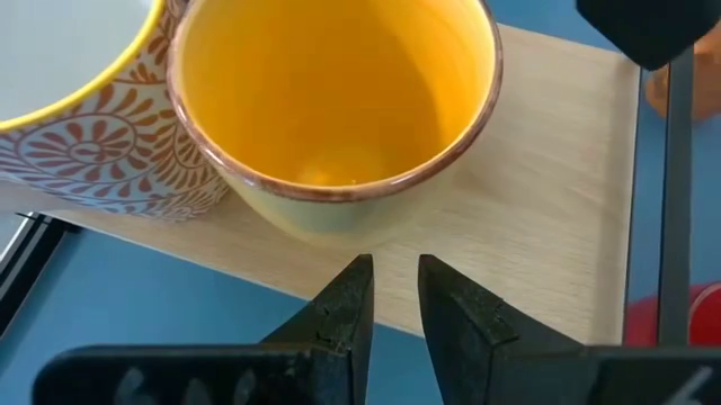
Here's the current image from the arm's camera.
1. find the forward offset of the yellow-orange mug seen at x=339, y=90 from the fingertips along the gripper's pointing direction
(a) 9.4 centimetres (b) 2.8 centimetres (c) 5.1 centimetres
(c)
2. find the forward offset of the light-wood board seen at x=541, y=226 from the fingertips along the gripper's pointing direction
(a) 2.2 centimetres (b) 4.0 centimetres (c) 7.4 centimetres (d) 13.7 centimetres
(c)
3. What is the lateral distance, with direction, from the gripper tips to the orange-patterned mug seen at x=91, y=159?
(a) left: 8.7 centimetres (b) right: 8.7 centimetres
(a)
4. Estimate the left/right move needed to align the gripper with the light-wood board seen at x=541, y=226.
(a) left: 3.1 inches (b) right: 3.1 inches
(b)
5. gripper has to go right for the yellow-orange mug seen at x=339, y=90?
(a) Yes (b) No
(b)
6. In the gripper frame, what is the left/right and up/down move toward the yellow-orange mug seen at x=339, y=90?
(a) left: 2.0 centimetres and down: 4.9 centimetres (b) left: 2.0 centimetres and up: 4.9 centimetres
(b)
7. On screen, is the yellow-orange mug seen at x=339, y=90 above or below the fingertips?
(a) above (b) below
(a)
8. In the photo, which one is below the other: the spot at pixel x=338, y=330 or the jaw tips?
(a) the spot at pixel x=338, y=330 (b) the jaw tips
(a)
